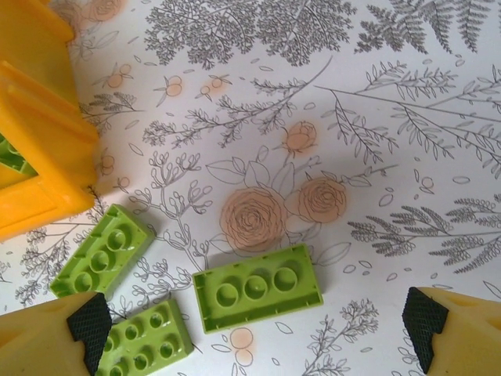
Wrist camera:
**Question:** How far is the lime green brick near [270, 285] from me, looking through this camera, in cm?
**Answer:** Maybe 16.1 cm.

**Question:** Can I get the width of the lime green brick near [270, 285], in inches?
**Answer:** Maybe 1.2 in.

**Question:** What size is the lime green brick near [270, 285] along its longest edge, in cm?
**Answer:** Somewhere around 6.3 cm.

